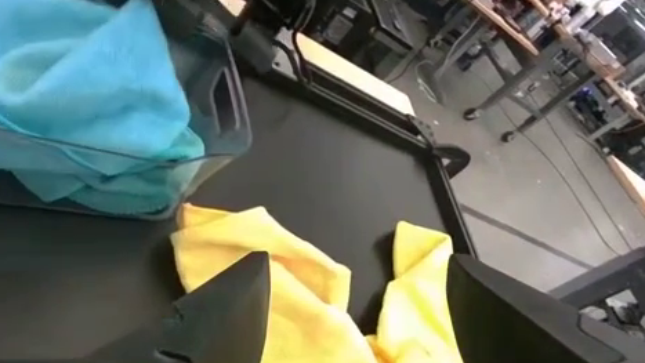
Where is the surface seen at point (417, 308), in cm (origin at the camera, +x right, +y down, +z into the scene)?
(10.4, 13.9, 48.4)

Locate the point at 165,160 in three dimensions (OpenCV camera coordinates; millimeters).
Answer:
(-105, -14, 296)

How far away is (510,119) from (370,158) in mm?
4504

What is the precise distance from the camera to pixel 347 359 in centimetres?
32.8

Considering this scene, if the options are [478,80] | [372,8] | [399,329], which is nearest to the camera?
[399,329]

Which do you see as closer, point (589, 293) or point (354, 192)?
point (354, 192)

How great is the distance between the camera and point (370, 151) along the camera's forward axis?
690 mm

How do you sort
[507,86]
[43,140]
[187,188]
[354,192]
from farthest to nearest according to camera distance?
[507,86]
[354,192]
[187,188]
[43,140]

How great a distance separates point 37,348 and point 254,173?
0.888 feet

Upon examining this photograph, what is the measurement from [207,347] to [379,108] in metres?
0.719

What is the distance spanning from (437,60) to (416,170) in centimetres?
359.0

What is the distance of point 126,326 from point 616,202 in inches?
228.13

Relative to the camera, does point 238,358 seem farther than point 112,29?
No

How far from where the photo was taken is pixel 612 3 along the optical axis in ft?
10.823

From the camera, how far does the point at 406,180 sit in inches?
27.58

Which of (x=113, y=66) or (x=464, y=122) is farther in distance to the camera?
(x=464, y=122)

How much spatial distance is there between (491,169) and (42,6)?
3618 millimetres

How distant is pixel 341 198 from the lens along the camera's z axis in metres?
0.568

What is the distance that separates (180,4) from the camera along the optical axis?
29.9 centimetres

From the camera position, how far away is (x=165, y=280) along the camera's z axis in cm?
35.2

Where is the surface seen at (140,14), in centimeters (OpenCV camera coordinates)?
(-11.3, -10.3, 27.6)

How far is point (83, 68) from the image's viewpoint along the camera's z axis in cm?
25.0

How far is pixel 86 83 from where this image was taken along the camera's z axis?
0.252 m
